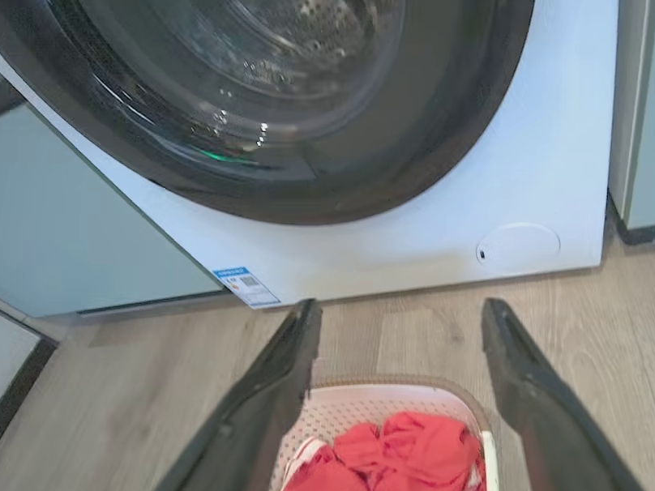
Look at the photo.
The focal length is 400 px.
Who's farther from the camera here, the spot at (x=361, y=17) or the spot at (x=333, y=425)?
The spot at (x=333, y=425)
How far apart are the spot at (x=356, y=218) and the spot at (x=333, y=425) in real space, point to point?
10.4 inches
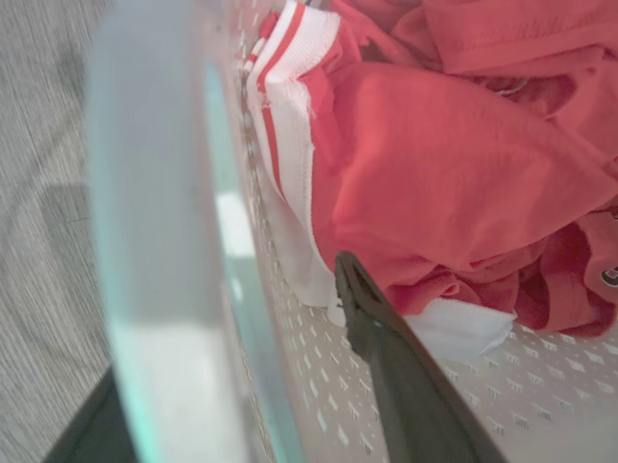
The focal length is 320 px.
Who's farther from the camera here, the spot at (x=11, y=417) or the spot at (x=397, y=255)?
The spot at (x=11, y=417)
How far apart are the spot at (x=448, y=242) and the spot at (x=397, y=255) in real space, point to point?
0.9 inches
